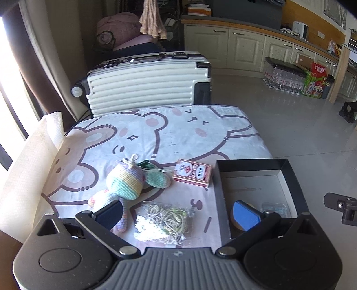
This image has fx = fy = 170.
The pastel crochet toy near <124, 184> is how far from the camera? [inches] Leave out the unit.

12.8

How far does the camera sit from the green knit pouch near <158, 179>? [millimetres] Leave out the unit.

369

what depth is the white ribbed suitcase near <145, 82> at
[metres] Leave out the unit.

0.564

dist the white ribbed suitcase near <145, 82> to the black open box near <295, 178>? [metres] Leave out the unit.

0.551

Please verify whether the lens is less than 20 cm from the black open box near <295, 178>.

No

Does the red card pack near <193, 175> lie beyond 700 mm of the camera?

No

